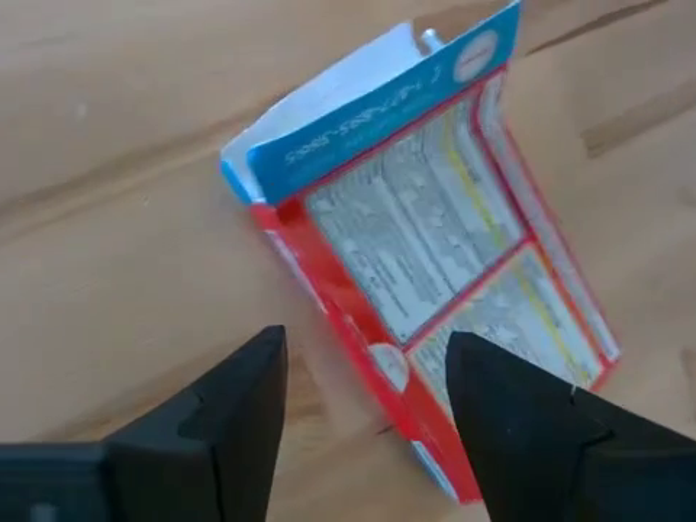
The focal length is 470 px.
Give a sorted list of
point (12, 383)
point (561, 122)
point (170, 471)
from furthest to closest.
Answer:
point (561, 122)
point (12, 383)
point (170, 471)

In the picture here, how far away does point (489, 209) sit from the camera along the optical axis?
0.161 metres

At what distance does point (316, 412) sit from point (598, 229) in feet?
0.428

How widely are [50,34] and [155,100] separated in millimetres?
30

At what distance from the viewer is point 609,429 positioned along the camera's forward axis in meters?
0.062

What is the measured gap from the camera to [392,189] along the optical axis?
0.145m

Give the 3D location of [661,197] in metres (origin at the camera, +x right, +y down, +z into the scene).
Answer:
(0.130, -0.026, 0.201)

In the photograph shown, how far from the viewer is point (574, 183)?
7.23 inches

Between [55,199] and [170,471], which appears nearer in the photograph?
[170,471]

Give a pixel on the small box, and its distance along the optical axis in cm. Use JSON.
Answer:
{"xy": [428, 283], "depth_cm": 15.2}

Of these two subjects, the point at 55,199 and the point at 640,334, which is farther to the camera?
the point at 640,334

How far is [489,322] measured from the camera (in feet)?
0.525

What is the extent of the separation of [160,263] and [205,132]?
4.0cm

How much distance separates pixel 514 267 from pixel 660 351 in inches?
3.67

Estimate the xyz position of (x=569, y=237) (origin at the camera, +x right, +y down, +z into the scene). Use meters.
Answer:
(0.084, -0.009, 0.183)

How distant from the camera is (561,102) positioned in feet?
0.590

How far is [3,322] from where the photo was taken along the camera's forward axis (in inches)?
4.64

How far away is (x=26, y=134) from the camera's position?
118 mm
